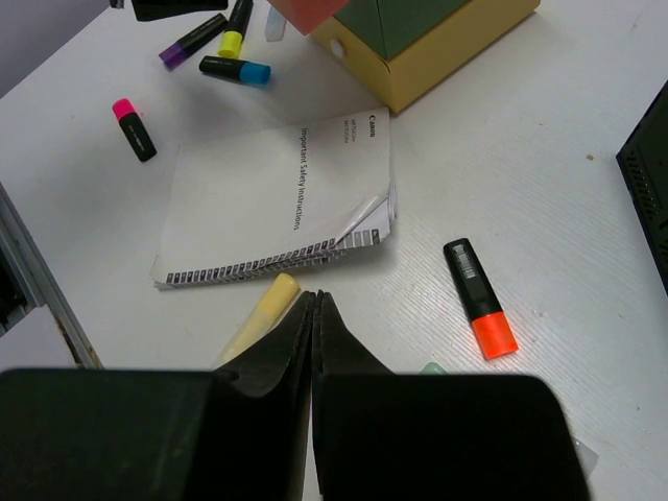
<question>Do you think the spot at pixel column 605, row 53 or the spot at pixel column 593, row 389 is closer to the camera?</question>
<answer>spot at pixel column 593, row 389</answer>
<question>I'd like the distance from the camera to the spot at pixel column 602, row 414. Measure in centimetres. Just the number.</question>
<answer>30.1</answer>
<question>Given the spot at pixel column 214, row 295 and the spot at pixel column 132, row 46, return the one farther from the camera.</question>
<answer>spot at pixel column 132, row 46</answer>
<question>Nearer to camera: the spot at pixel column 614, row 398, or the spot at pixel column 424, row 97?</question>
<answer>spot at pixel column 614, row 398</answer>
<question>Length of the straight line joining the spot at pixel column 605, row 53 and the spot at pixel column 593, row 389, in centimetres? Just the number.</question>
<answer>33.1</answer>
